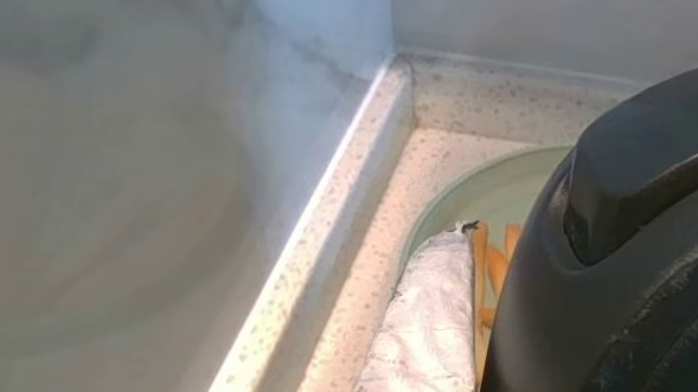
(1) Give the depth of the point at (11, 359) relative to the camera.
Options: 14.1 cm | 20.6 cm
Solution: 20.6 cm
(2) Give the depth of the point at (149, 7) relative to the camera.
Options: 83.5 cm | 45.9 cm | 25.2 cm | 152.2 cm
Solution: 25.2 cm
(3) Give the depth of the point at (648, 40) relative to the camera.
Options: 39.8 cm | 85.3 cm
Solution: 39.8 cm
(4) Give the depth of the point at (366, 237) relative to the camera.
Options: 41.5 cm | 87.2 cm
Solution: 41.5 cm
(5) Give the depth of the point at (358, 255) relative to the camera.
Options: 40.5 cm | 77.9 cm
Solution: 40.5 cm
(6) Give the depth of the point at (300, 27) relative to the camera.
Options: 34.7 cm | 24.0 cm
Solution: 34.7 cm
(7) Depth of the point at (257, 297) from the viewer?
Options: 9.9 cm | 33.3 cm | 18.1 cm
Solution: 33.3 cm
